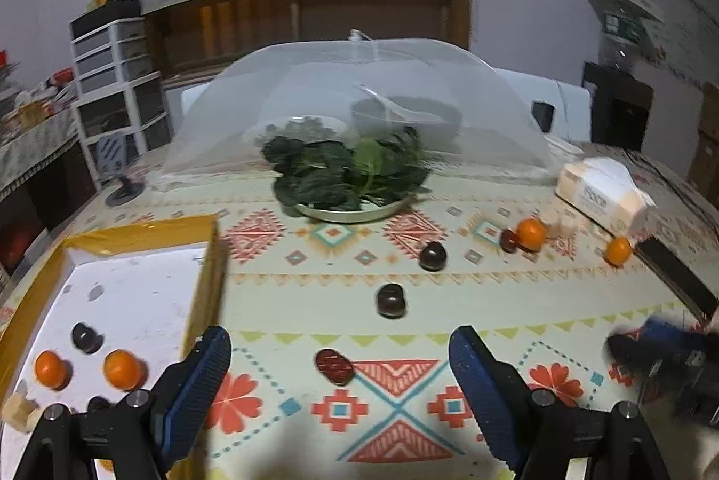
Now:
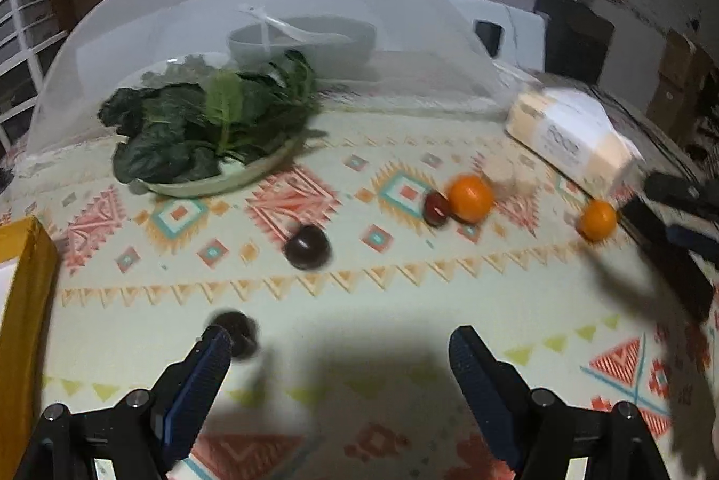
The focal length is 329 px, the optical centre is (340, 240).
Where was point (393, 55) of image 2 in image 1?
[475, 134]
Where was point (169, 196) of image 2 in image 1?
[323, 220]
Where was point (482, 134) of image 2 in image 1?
[538, 195]
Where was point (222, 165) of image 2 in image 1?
[361, 204]
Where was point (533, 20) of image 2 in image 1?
[581, 94]
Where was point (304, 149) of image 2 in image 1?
[417, 200]
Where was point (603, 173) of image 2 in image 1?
[623, 219]
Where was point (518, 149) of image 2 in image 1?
[563, 205]
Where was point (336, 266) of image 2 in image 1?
[450, 270]
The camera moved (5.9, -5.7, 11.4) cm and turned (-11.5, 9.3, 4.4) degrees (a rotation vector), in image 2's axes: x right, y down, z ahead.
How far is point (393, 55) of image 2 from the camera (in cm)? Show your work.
Same point in image 1: (475, 134)
Lens distortion: too large to triangulate
Depth by eye: about 33.1 cm
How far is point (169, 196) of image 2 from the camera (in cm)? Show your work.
Same point in image 1: (323, 220)
Lens distortion: too large to triangulate
Depth by eye: about 25.4 cm
